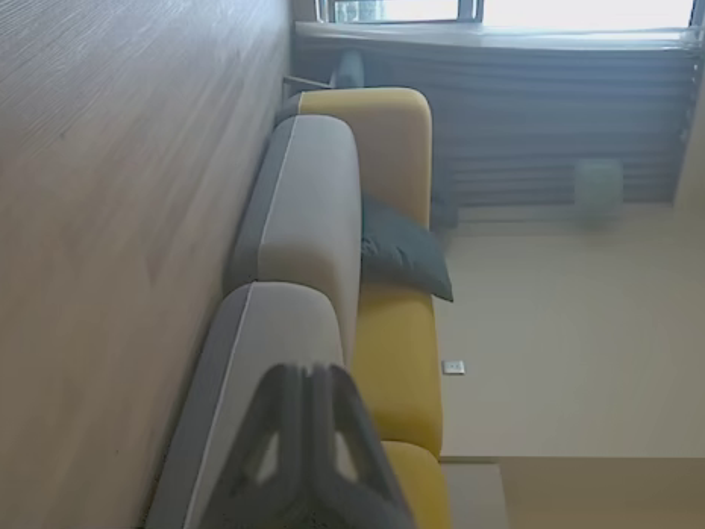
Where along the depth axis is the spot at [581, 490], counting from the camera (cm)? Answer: 276.6
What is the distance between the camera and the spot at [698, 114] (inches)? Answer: 153.4
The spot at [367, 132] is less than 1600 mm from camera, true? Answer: no
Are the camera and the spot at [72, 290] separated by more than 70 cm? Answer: yes
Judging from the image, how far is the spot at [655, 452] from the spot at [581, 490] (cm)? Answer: 30.3
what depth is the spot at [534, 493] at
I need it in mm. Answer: 2768
